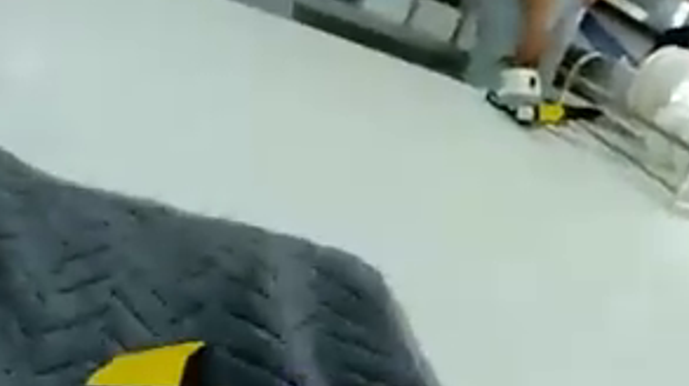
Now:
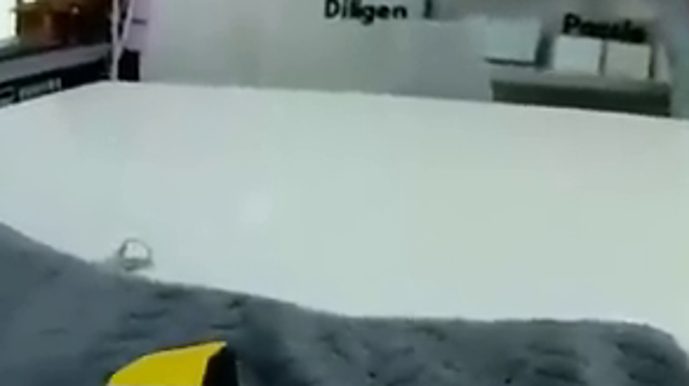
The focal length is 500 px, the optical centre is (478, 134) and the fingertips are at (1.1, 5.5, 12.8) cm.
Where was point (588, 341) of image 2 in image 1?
[282, 255]
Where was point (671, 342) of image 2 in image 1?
[374, 277]
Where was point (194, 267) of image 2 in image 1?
out of view
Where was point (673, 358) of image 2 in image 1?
[370, 293]
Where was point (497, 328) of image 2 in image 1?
[199, 223]
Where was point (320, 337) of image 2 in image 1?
[22, 191]
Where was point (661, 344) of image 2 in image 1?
[361, 277]
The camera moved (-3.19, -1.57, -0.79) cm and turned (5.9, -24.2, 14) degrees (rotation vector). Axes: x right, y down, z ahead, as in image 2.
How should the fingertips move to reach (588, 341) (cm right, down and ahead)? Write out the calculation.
In image 1: (282, 255)
Lens distortion: too large to triangulate
Estimated depth ~ 23.8 cm
Right of the camera ~ 5.7 cm
Down from the camera ~ 10.7 cm
Offset = (right, down, depth) - fingertips = (5.7, 10.7, 23.8) - (1.1, 5.5, 12.8) = (4.6, 5.2, 11.0) cm
If I closed now, would that point be between the fingertips? no
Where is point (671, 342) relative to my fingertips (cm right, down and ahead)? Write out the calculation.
In image 1: (374, 277)
Lens distortion: too large to triangulate
Estimated depth ~ 23.0 cm
Right of the camera ~ 10.0 cm
Down from the camera ~ 10.8 cm
Offset = (right, down, depth) - fingertips = (10.0, 10.8, 23.0) - (1.1, 5.5, 12.8) = (8.9, 5.3, 10.2) cm
If I closed now, would that point be between the fingertips? no
